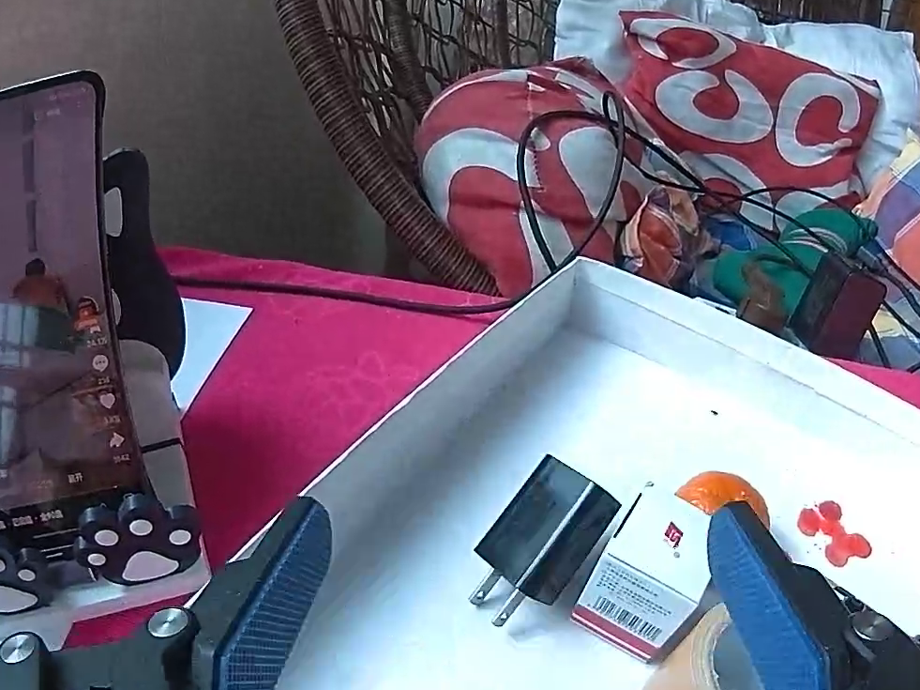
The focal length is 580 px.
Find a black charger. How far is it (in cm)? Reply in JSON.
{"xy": [544, 544], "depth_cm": 17.8}
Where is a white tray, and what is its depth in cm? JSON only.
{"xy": [760, 342], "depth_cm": 27.2}
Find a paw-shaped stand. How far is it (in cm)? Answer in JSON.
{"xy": [144, 542], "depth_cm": 14.7}
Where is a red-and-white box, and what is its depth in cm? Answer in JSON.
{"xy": [638, 586], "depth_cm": 15.4}
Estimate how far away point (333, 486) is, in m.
0.18
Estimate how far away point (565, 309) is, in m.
0.30
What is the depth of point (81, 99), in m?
0.14
